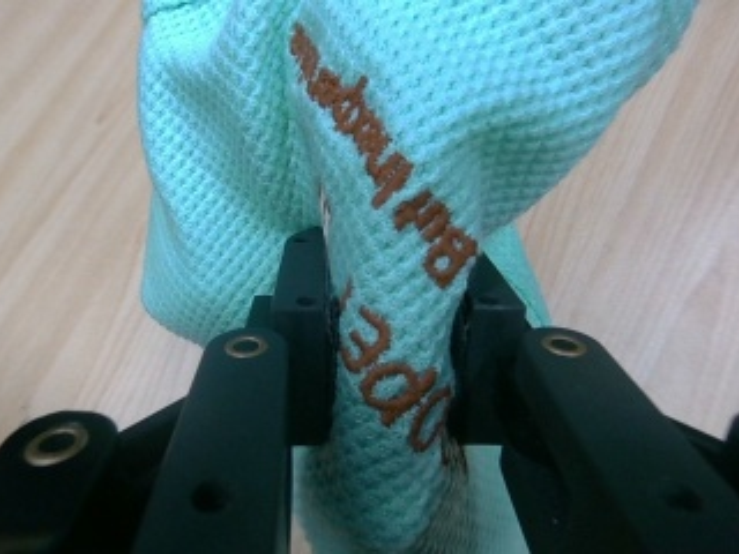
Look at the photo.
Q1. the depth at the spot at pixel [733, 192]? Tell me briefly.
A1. The spot at pixel [733, 192] sits about 20 cm away.

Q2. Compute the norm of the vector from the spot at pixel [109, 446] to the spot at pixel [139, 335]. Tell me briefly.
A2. That's roughly 17 cm.

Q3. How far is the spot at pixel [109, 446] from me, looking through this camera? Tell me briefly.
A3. The spot at pixel [109, 446] sits about 6 cm away.

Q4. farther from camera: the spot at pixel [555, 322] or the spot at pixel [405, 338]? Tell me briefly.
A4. I think the spot at pixel [555, 322].

